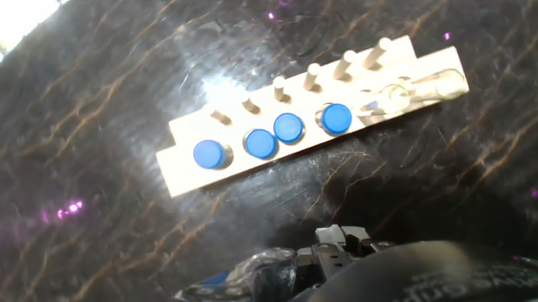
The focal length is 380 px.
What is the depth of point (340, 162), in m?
0.368
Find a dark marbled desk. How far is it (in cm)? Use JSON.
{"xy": [100, 92], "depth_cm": 36.5}
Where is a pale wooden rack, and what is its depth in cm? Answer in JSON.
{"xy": [186, 171], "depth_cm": 28.4}
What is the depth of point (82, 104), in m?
0.365
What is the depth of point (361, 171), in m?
0.368
